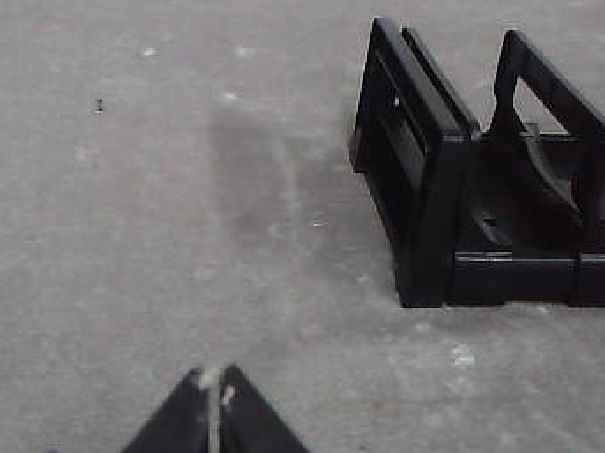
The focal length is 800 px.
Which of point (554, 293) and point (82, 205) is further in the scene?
point (82, 205)

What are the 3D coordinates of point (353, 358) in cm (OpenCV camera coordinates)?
(1.9, 4.9, 30.1)

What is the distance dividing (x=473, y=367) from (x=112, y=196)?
0.180 m

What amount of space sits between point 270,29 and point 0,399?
0.378m

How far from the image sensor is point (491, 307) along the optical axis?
33.6 cm

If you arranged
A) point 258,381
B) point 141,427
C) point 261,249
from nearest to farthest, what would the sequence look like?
1. point 141,427
2. point 258,381
3. point 261,249

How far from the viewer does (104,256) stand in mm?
335

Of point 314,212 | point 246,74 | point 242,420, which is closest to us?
point 242,420

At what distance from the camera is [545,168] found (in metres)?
0.381

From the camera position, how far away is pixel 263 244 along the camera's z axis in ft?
1.166

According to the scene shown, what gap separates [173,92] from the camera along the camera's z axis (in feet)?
1.554

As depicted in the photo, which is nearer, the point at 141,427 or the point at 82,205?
the point at 141,427

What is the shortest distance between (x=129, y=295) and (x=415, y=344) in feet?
0.370

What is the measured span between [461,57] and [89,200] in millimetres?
302

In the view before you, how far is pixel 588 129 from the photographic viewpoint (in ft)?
1.059

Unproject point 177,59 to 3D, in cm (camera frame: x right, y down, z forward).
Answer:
(-8.1, -11.0, 51.5)

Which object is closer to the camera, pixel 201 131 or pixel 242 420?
pixel 242 420

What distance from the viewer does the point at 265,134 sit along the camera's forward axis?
1.443ft

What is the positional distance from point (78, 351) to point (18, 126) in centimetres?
18.4

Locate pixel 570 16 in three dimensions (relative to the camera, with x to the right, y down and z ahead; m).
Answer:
(0.206, -0.163, 0.645)

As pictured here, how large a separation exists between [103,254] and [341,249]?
4.11 inches

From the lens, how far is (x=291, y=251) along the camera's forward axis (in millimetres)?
352

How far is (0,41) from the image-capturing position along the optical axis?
514 millimetres
